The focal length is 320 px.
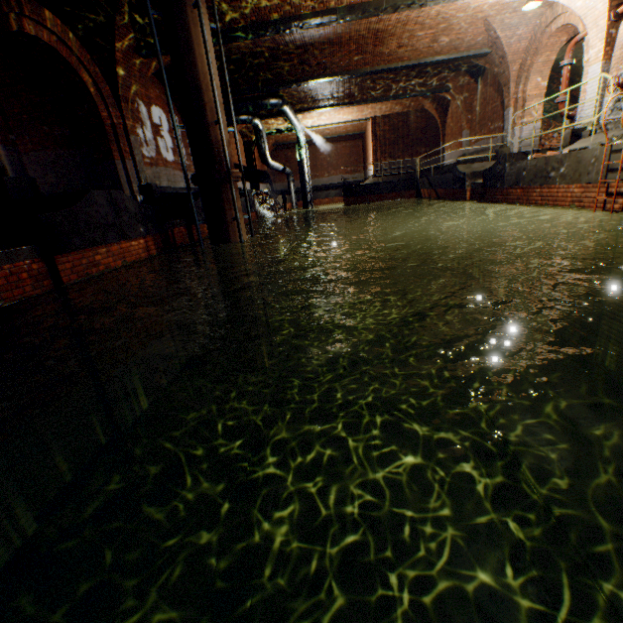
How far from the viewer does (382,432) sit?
691cm

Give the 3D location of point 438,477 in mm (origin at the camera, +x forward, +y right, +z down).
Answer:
(5844, 2335, 3042)

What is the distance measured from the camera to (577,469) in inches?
208

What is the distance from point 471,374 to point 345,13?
33.8 ft

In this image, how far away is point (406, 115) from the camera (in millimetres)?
21994

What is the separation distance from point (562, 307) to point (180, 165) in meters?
14.7

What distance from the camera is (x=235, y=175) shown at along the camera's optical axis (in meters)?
7.82

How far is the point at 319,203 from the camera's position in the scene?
3190 centimetres

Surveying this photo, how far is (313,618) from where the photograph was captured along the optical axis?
161 inches

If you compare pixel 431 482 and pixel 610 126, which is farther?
pixel 610 126

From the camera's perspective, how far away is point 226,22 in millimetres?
8721

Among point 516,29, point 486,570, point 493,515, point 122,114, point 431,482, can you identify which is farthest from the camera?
point 516,29

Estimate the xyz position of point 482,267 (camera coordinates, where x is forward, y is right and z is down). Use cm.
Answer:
(1221, 658, -170)

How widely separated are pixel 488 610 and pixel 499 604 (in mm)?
166

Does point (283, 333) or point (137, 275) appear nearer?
point (137, 275)

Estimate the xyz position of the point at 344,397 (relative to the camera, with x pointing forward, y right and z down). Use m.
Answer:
(8.33, 0.87, 2.24)

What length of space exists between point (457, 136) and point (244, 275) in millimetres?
18441

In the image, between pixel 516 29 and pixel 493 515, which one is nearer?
pixel 493 515

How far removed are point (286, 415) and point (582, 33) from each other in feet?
44.5

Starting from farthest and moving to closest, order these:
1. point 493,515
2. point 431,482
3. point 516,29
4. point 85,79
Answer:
point 516,29 > point 85,79 > point 431,482 > point 493,515

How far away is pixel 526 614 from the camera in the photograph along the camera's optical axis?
12.8ft

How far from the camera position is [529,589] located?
4087 millimetres

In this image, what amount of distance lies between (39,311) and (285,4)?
946 cm
